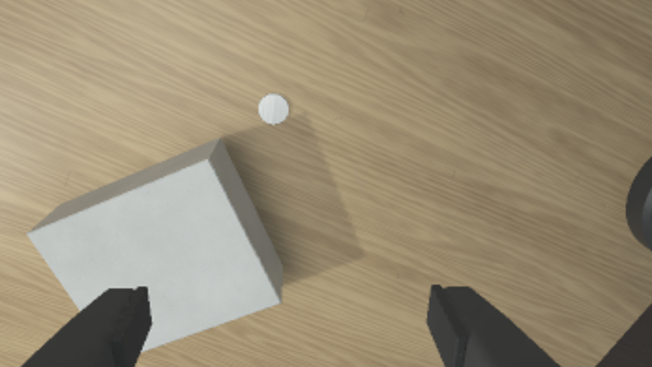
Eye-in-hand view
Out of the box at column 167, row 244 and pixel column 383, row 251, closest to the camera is the box at column 167, row 244.
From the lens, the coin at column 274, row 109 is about 30cm away.
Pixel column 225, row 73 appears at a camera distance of 30cm.
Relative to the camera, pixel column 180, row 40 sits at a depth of 29cm.
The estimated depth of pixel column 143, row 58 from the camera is 29cm.
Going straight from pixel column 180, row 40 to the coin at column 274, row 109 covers 7cm.
